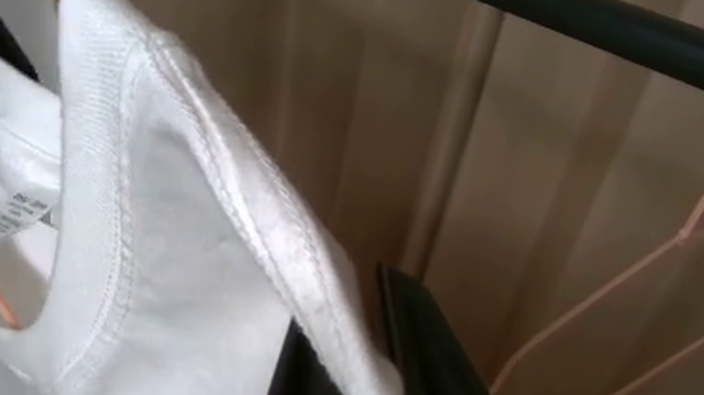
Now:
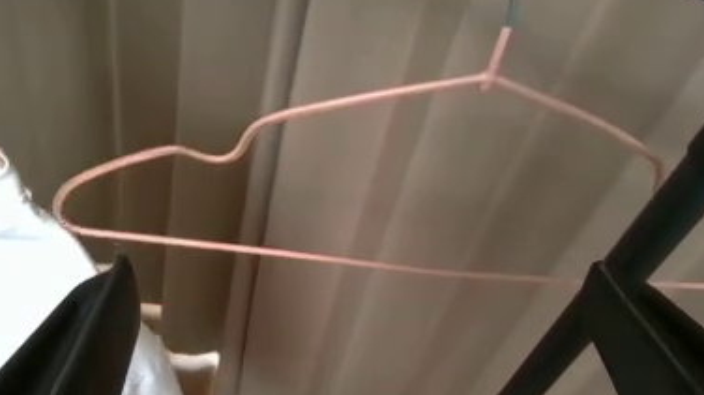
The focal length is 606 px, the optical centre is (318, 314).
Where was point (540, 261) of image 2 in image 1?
[693, 387]
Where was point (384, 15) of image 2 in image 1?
[540, 156]
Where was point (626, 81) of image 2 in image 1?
out of view
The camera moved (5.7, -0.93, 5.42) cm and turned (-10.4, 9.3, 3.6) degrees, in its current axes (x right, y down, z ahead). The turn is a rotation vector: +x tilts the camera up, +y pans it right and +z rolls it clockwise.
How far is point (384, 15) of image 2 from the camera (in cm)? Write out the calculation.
In image 1: (540, 156)
Lens distortion: small
Without the rotation = (540, 156) rotated by (10.4, -9.3, -3.6) degrees = (431, 30)
Disparity in x = 431 - 384 = 47 px
Pixels from centre = 431 - 318 = 113 px
Depth = (focal length * move right - pixels from centre * move ahead) / disparity = (606 * 5.7 - 113 * 5.42) / 47 = (3454.2 - 612.46) / 47 = 2841.74 / 47 = 60.5 cm
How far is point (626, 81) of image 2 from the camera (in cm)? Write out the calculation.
In image 1: out of view, so can't triangulate
Estimated depth ~ 51.0 cm
